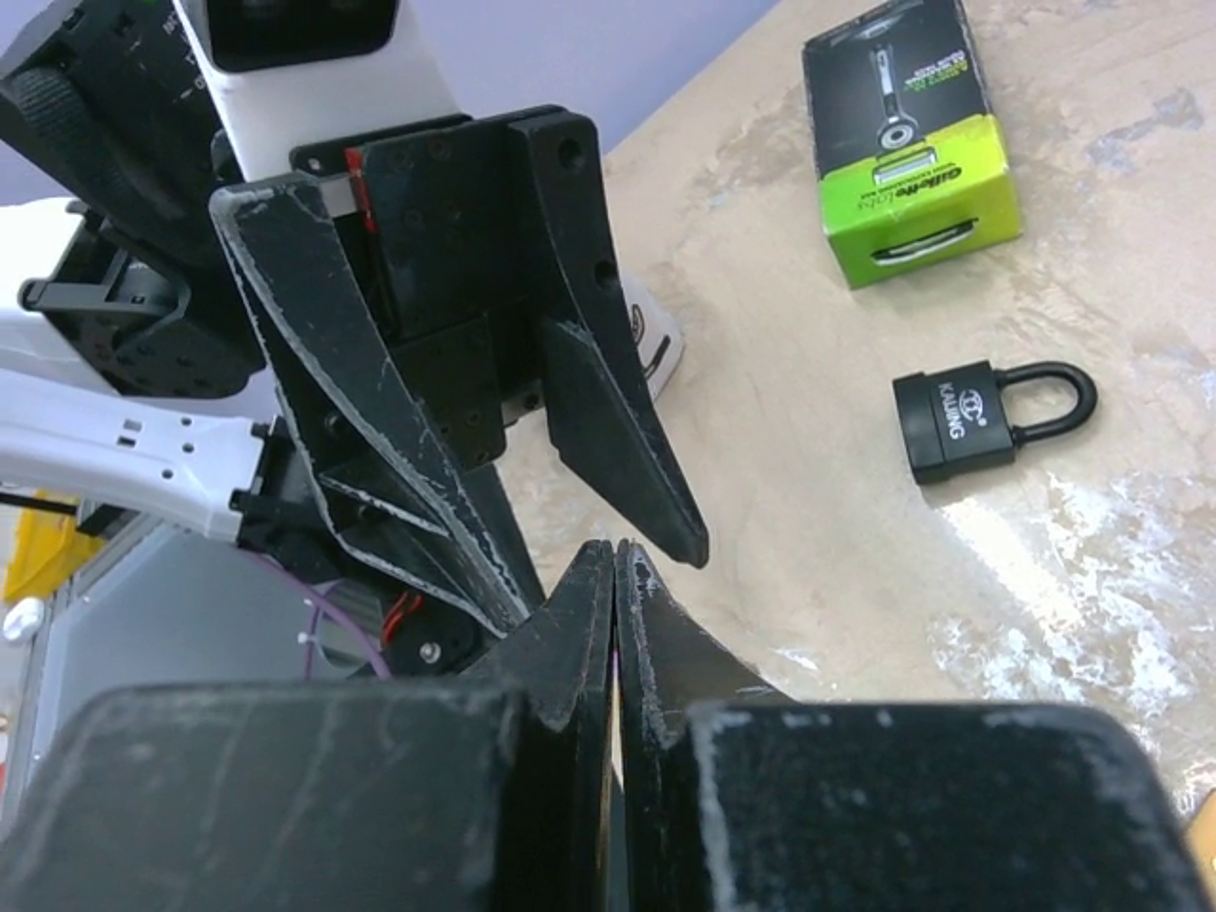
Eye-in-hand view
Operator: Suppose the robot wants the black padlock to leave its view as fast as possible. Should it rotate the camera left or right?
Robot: Left.
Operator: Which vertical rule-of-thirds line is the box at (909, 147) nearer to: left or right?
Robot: Right.
